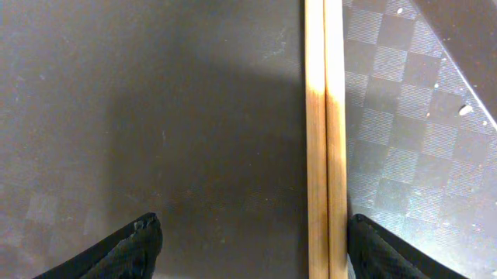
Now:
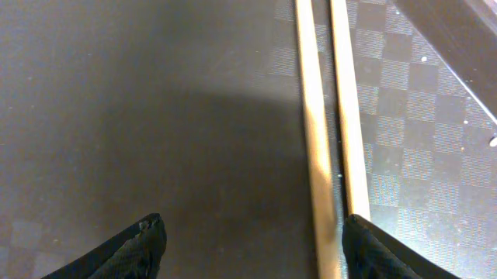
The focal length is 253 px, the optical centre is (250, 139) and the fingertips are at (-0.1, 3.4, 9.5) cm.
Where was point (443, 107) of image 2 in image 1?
[414, 67]
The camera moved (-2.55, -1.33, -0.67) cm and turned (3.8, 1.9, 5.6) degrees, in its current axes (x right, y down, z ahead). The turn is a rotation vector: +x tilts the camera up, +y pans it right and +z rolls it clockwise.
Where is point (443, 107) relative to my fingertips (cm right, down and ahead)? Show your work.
Match in image 1: (414, 67)
Lens distortion: small
With the camera's turn undone = (414, 67) rotated by (-3.8, -1.9, -5.6) degrees = (393, 71)
Shift in x = 393 − 443 = -50 px
Pixels from centre = 393 − 250 = 143 px
Depth = (focal length × move right − pixels from centre × move ahead) / shift = (253 × (-2.55) − 143 × (-0.67)) / (-50) = (-645.15 − (-95.81)) / (-50) = -549.34 / (-50) = 11.0 cm
Right of the camera = (x − centre x) × depth / focal length = (443 − 250) × 11.0 / 253 = 8.4 cm
Down from the camera = (y − centre y) × depth / focal length = (107 − 139) × 11.0 / 253 = -1.4 cm
Offset = (right, down, depth) − fingertips = (8.4, -1.4, 11.0) − (-0.1, 3.4, 9.5) = (8.5, -4.8, 1.5) cm
Is that point where the fingertips would close? no
